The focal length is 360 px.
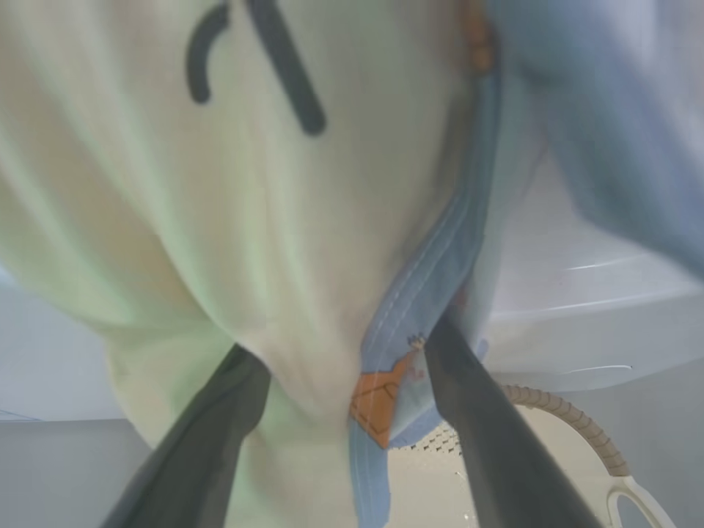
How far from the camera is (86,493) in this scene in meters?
0.257

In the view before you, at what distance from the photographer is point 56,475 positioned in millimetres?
259

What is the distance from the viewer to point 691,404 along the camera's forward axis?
355mm

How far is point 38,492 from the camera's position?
0.252 meters

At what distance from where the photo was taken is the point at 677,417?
0.346 meters

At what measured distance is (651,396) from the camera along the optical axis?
353mm
